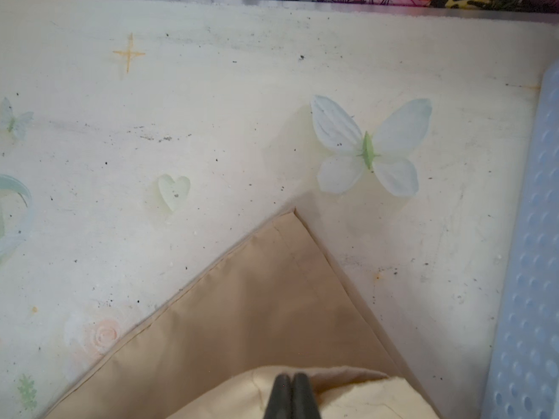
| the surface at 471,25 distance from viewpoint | 24.4 cm |
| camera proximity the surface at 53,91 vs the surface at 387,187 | the surface at 387,187 |
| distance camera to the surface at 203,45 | 28.7 cm |
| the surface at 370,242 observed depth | 25.0 cm |
